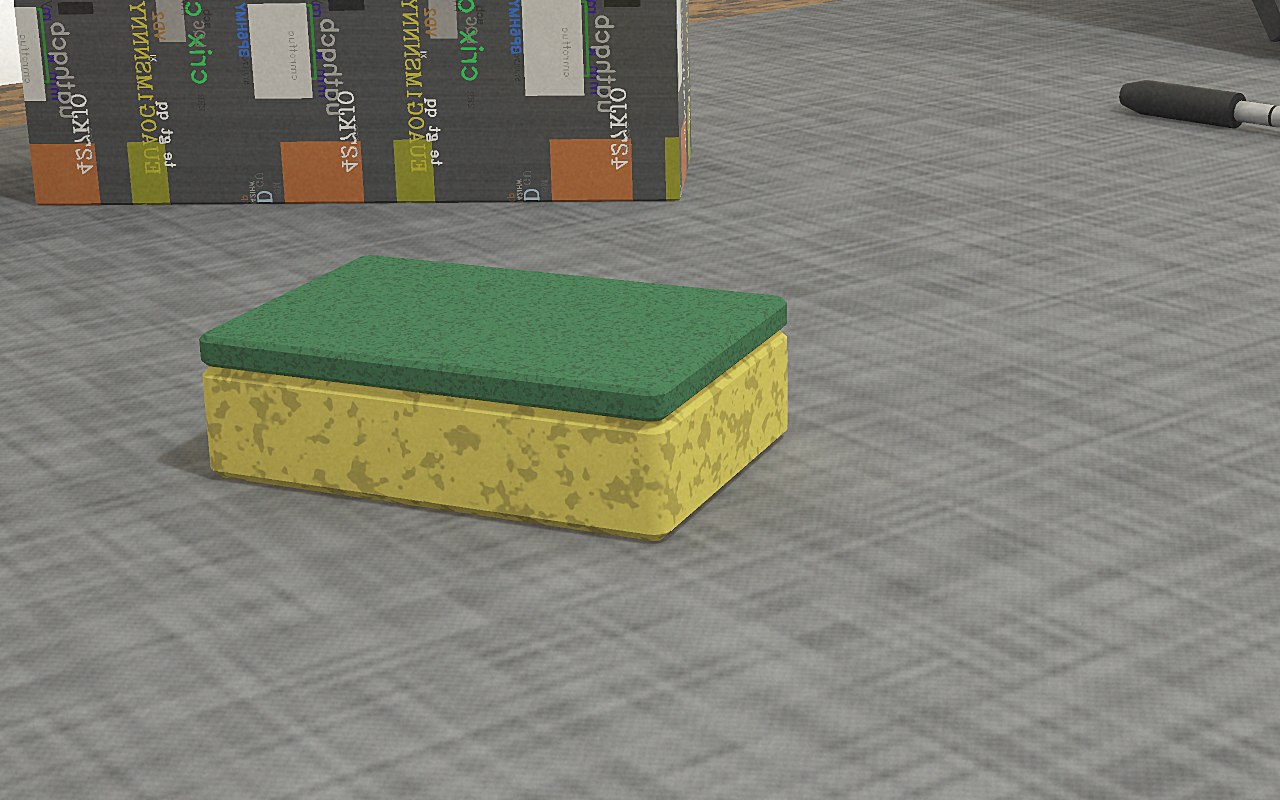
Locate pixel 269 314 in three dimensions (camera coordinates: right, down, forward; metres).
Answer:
(-0.071, -0.016, 0.453)

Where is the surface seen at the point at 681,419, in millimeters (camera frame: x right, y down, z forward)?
(7, 3, 413)

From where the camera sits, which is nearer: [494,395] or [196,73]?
[494,395]

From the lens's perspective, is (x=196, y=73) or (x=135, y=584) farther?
(x=196, y=73)

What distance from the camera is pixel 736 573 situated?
400mm

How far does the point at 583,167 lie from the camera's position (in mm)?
647

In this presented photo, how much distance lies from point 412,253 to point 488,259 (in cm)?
2.1

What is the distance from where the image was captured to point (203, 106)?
0.65 meters

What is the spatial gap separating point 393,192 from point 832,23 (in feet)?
1.01

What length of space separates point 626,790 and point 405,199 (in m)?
0.35

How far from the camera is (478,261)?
0.59 m

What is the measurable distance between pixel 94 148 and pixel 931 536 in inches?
12.98

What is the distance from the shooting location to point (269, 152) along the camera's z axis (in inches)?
25.67

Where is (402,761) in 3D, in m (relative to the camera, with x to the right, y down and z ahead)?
(-0.034, 0.052, 0.338)

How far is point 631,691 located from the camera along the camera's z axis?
35.8 cm

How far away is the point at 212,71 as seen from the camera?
2.119 ft

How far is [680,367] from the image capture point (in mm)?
416

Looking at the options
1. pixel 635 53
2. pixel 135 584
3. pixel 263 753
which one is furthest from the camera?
pixel 635 53

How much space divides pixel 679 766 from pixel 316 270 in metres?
0.28

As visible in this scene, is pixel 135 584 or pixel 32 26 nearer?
pixel 135 584

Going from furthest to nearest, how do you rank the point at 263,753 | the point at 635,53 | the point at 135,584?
the point at 635,53
the point at 135,584
the point at 263,753

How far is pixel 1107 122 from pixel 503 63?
0.668 ft

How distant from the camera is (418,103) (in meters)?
0.64
